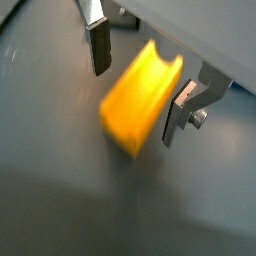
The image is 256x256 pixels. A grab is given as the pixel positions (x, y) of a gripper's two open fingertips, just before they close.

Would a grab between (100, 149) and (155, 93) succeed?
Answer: No

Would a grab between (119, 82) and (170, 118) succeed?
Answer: Yes

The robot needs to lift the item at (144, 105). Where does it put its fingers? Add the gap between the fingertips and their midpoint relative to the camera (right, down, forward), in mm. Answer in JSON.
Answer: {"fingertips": [[113, 84], [173, 124]], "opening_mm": 83, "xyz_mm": [20, -22, 186]}

